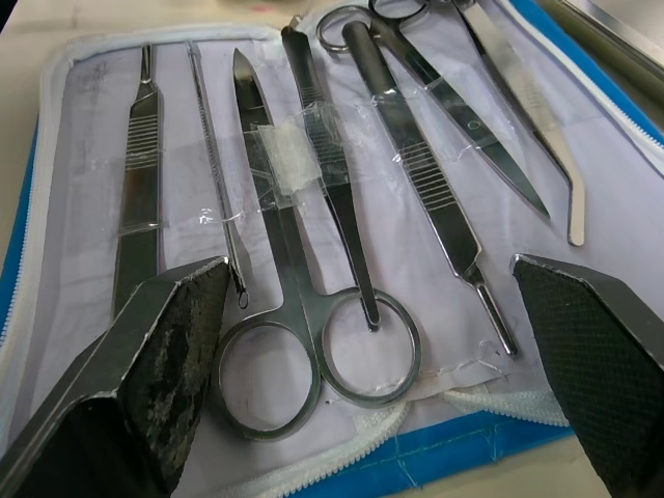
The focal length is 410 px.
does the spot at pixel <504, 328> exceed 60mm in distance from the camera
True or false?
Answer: true
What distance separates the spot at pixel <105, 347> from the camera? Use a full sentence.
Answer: The camera's distance to the spot at pixel <105, 347> comes out to 60mm.
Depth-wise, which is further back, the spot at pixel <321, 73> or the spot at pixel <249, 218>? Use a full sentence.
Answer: Between the spot at pixel <321, 73> and the spot at pixel <249, 218>, the one lying at greater depth is the spot at pixel <321, 73>.
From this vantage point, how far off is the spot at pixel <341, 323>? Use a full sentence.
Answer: The spot at pixel <341, 323> sits 97mm from the camera.
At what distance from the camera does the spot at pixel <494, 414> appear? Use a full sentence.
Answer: The photo places the spot at pixel <494, 414> at a depth of 87mm.
